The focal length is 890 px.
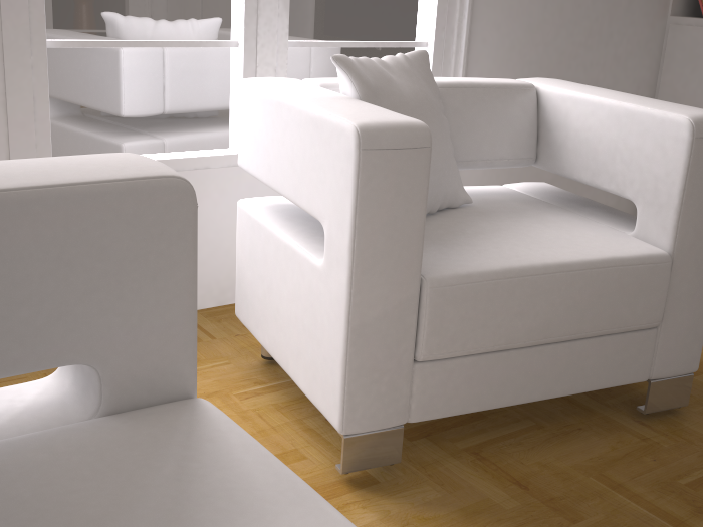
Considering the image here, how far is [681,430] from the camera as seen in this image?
7.94 ft

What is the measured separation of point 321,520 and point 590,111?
70.7 inches

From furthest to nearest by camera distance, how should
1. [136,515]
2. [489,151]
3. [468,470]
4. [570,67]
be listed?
[570,67], [489,151], [468,470], [136,515]

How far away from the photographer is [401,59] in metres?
2.44

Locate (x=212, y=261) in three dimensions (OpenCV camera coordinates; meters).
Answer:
(-0.47, -0.01, 3.03)

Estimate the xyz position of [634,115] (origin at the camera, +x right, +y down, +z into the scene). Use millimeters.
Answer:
(748, -391, 2364)

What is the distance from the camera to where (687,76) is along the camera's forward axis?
3.98 m

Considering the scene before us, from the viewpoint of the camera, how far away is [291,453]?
2184mm

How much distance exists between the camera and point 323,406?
2083mm

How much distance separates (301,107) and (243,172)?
0.97 metres

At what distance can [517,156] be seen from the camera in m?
2.71

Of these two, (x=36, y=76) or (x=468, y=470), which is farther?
(x=36, y=76)

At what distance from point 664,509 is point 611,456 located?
0.77ft

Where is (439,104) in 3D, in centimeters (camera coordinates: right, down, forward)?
(25, -44, 249)

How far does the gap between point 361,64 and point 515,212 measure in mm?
638

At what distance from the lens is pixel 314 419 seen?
7.73 ft

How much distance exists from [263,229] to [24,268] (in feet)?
4.07

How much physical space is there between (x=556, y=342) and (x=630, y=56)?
7.20 ft

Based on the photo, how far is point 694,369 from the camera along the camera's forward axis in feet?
8.06

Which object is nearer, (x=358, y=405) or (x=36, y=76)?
(x=358, y=405)

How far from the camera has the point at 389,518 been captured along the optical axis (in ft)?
6.39

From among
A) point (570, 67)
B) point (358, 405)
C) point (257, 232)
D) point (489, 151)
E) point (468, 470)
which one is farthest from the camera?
point (570, 67)

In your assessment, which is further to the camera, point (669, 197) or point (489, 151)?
point (489, 151)
